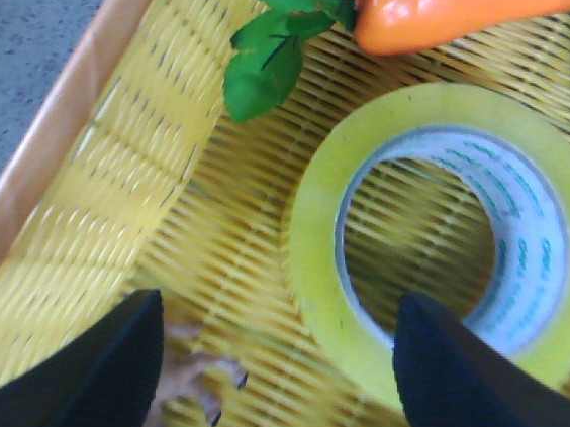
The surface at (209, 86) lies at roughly 190 mm from the camera.
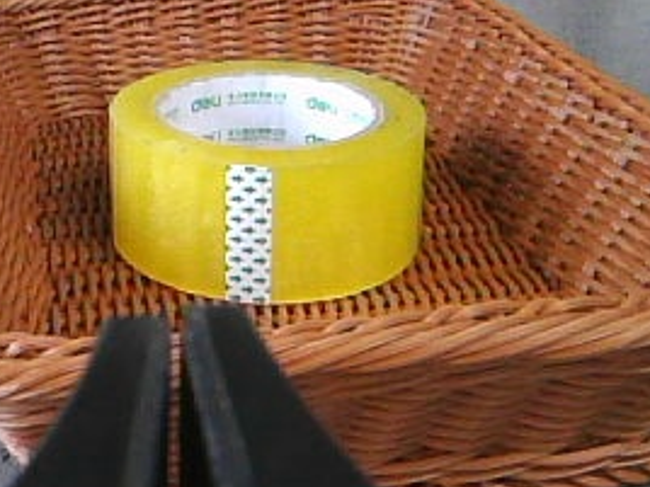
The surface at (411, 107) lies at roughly 418 mm from the camera.
